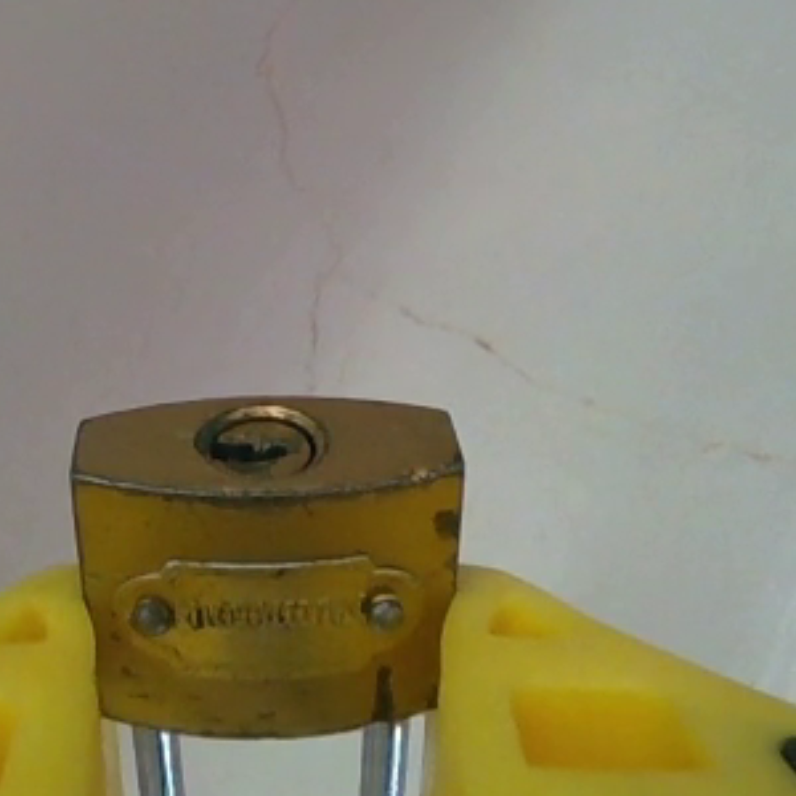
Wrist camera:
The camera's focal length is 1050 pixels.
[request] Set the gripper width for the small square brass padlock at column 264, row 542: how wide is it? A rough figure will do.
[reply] About 3 cm
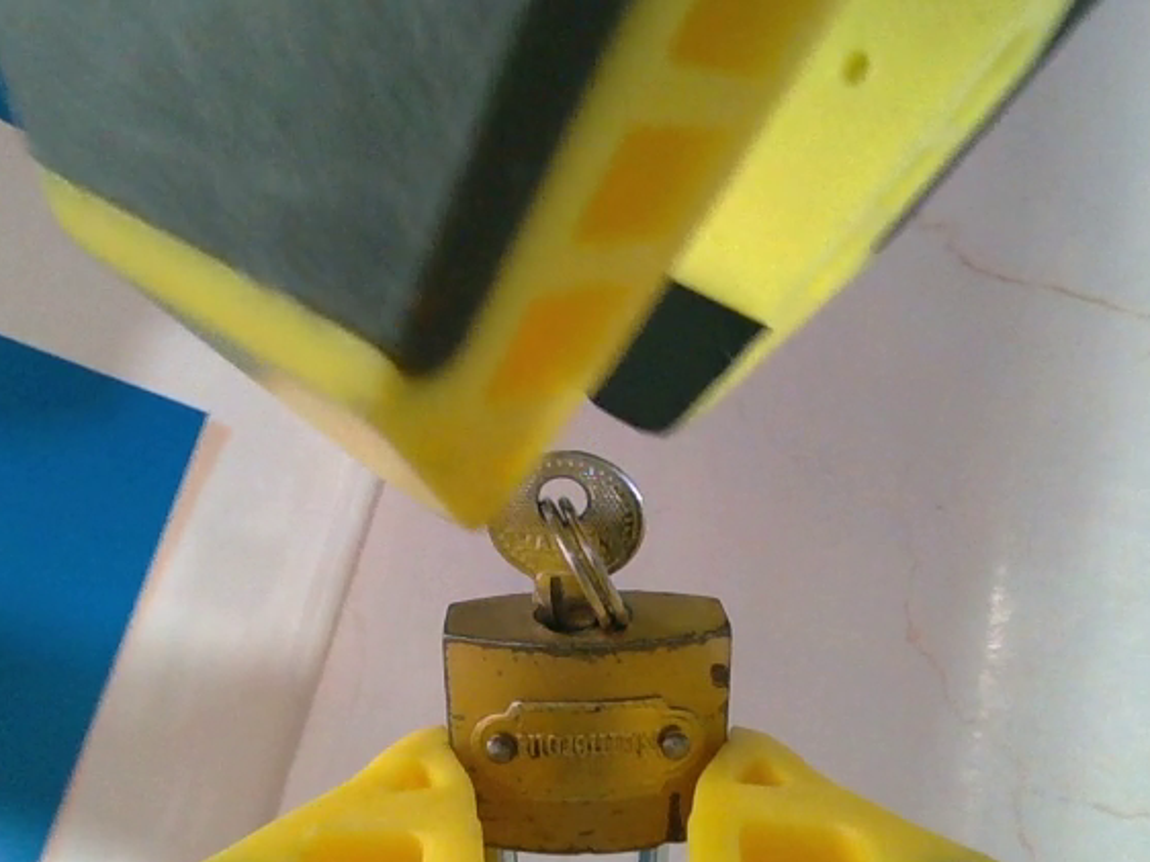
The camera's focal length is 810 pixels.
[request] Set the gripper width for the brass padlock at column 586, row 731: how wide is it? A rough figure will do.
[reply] About 3 cm
